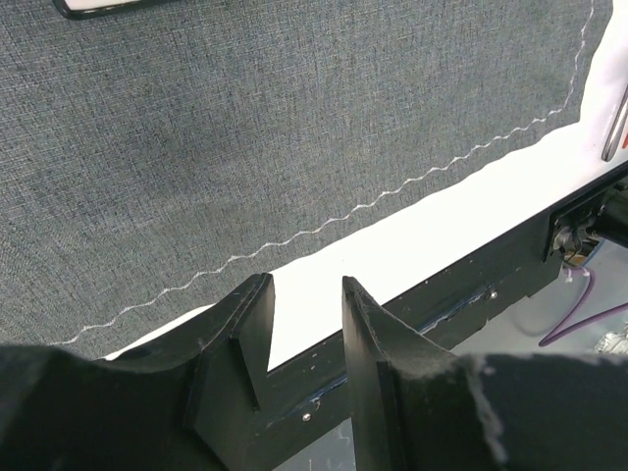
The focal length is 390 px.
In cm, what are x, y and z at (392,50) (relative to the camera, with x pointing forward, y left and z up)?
(22.1, -4.3, 10.9)

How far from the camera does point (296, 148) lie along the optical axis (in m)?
0.221

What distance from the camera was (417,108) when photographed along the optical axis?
0.247m

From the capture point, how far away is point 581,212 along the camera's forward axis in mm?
435

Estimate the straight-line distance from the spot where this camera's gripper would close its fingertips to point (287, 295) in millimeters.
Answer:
129

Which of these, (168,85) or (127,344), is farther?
(127,344)

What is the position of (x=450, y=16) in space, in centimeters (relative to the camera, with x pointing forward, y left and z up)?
(23.0, -8.0, 13.5)

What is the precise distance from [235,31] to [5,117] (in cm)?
10.0

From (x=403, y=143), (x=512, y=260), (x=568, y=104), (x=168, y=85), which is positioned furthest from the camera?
(x=512, y=260)

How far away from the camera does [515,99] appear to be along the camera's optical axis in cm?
29.5

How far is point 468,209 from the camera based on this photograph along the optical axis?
0.335 metres

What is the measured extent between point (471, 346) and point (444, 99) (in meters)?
0.334

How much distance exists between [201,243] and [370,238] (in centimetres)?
12.7

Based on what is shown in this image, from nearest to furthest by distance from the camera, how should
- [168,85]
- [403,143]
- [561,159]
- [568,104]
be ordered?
1. [168,85]
2. [403,143]
3. [568,104]
4. [561,159]

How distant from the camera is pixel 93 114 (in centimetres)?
16.4

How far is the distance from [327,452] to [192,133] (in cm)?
37.3

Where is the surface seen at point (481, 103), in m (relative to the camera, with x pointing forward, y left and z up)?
(0.279, -0.119, 0.099)

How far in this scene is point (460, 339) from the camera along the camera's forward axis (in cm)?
44.4

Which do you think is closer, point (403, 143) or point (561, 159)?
point (403, 143)

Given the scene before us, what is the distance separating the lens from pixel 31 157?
0.160 metres

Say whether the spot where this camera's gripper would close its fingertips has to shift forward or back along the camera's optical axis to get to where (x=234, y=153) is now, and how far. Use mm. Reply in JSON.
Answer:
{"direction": "forward", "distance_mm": 54}

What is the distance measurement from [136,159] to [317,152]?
0.099 m

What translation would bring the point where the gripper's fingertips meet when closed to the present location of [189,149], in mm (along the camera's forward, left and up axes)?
(42, 60, 61)

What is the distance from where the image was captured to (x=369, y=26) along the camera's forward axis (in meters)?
0.207

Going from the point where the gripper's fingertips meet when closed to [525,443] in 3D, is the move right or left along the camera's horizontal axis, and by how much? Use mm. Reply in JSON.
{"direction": "right", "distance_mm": 20}

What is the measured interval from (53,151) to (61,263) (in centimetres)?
5.6

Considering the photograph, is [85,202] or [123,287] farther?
[123,287]
